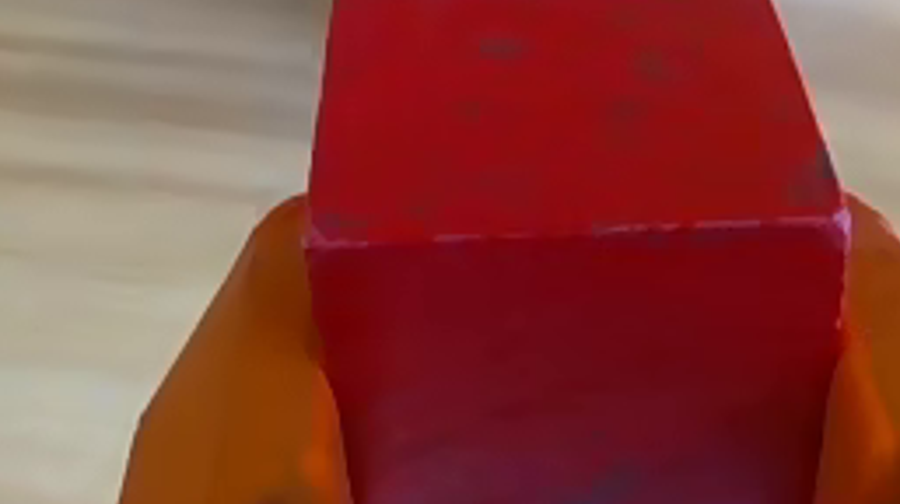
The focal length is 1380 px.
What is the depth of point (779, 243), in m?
0.109
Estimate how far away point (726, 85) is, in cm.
12.2
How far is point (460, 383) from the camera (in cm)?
11.7
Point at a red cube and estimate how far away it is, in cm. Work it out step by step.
Location: (576, 204)
Opposite edges: (313, 279), (845, 255)
Apparent size = √((845 − 313)² + (279 − 255)²) = 533 px
Actual size ≈ 4.2 cm
Distance from the camera = focal length × actual size / apparent size = 1380 × 4.2 / 533 = 10.9 cm
